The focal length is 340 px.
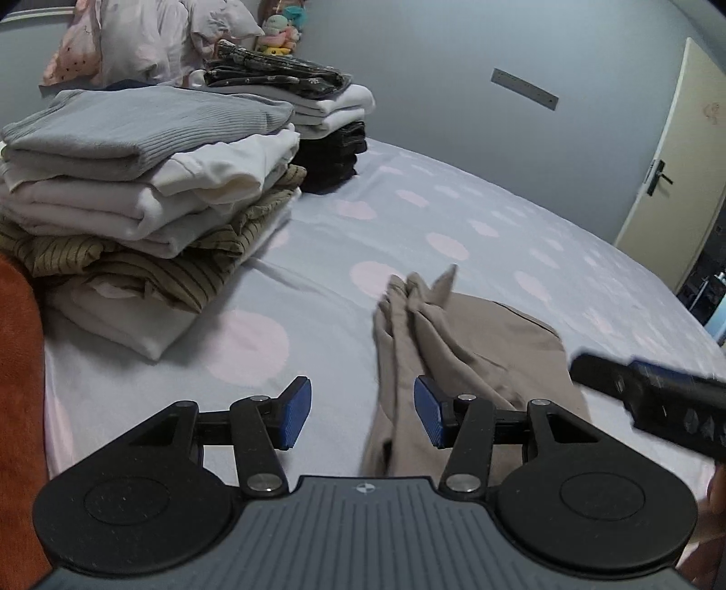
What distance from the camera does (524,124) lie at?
169.5 centimetres

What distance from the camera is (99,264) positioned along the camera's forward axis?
170 millimetres

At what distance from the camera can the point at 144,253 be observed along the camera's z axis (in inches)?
7.02

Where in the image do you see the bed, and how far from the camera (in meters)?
(522, 236), 0.701 meters

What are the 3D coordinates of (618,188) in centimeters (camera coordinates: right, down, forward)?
(168.3, -75.4, 167.6)

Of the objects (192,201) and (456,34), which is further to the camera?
(456,34)

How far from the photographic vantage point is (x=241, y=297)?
0.936ft

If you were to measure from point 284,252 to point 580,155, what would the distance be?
214.5cm

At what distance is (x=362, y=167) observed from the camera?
29.22 inches

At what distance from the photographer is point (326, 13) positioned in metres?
1.56

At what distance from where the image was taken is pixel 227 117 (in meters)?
0.22

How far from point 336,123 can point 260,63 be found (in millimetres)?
162

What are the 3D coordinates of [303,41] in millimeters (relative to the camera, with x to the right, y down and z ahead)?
(-396, -1692, 1684)

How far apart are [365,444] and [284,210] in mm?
274

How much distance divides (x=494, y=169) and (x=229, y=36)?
168.1 cm

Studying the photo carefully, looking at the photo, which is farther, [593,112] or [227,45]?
[593,112]

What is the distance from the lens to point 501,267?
1.670ft

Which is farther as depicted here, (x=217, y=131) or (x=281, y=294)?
(x=281, y=294)
